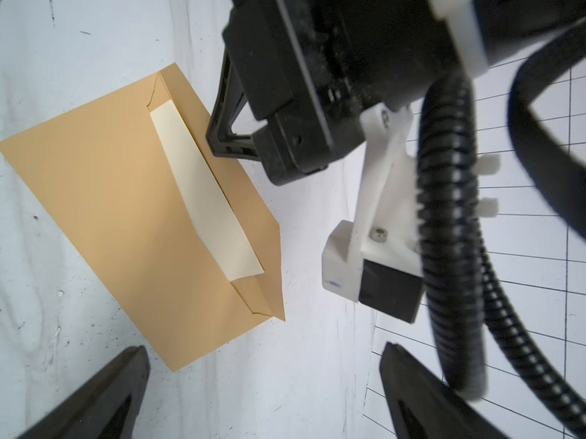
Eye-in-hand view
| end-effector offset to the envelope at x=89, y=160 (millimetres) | left by 131, up by 43, forward by 117 |
